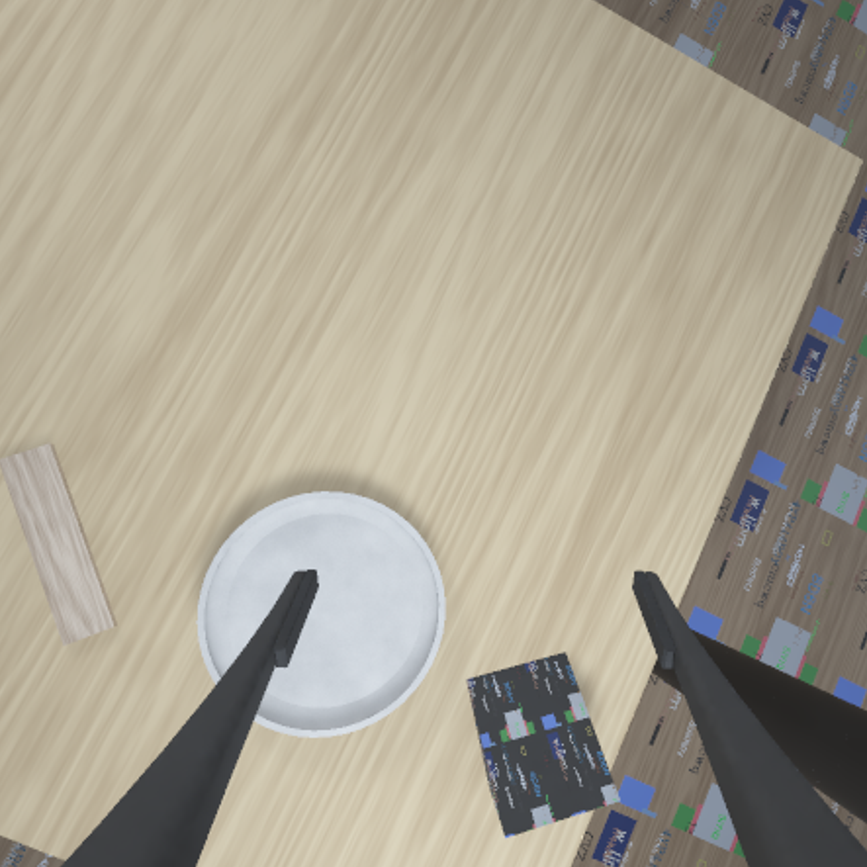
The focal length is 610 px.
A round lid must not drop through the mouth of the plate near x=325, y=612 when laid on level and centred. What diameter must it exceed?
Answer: approximately 16.7 cm
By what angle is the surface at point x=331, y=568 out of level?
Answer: approximately 0 degrees
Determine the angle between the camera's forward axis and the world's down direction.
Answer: approximately 6 degrees
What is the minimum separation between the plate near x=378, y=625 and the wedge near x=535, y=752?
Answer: approximately 3.5 cm
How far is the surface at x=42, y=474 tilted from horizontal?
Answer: approximately 0 degrees
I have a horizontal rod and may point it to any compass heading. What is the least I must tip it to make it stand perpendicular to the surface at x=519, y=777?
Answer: approximately 51 degrees
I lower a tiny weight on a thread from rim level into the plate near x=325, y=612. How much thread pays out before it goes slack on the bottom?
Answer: approximately 1.2 cm
